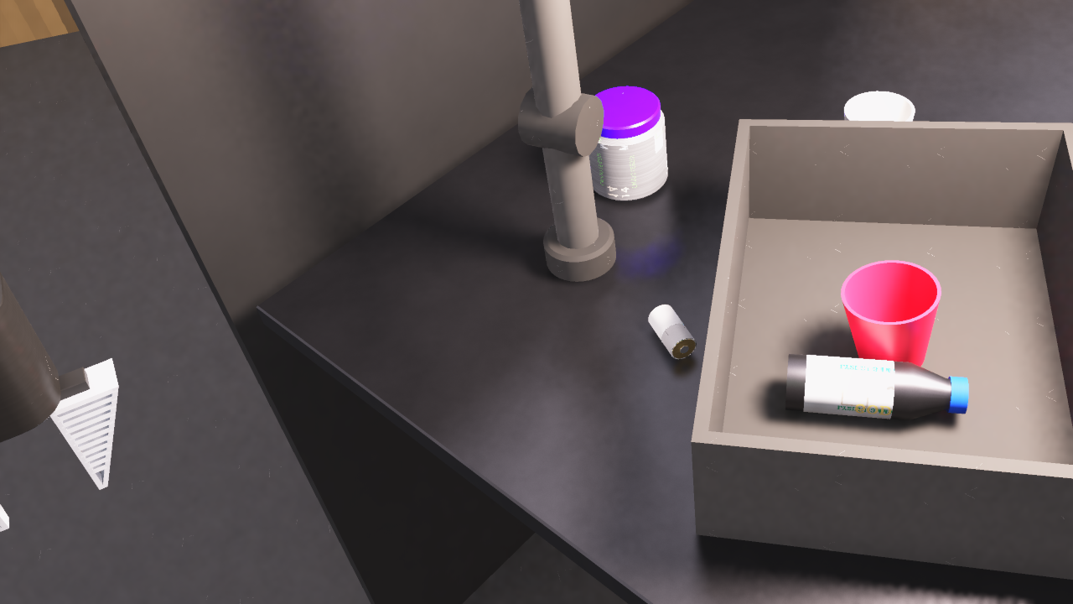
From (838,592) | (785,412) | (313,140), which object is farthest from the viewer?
(313,140)

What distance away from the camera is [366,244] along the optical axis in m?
1.109

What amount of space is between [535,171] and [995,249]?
502 millimetres

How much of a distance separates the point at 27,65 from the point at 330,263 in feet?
10.047

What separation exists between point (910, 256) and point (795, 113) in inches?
10.84

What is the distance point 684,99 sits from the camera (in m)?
1.226

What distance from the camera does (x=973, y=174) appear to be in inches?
37.25

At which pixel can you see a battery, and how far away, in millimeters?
(671, 331), 913 millimeters

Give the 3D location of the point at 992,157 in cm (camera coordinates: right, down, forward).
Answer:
(42.8, -13.6, 92.9)

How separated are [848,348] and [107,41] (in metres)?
0.728

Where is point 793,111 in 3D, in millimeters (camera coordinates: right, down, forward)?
(306, -227, 1176)

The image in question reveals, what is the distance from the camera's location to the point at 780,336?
0.920 m

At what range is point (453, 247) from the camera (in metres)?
1.085

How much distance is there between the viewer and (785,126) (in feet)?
3.137

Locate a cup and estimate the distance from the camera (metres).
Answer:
(891, 303), 0.871 metres

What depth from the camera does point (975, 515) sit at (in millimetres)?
690

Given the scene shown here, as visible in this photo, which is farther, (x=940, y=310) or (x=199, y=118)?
(x=199, y=118)

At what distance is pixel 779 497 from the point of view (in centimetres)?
72.6

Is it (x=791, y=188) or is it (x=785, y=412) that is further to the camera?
(x=791, y=188)
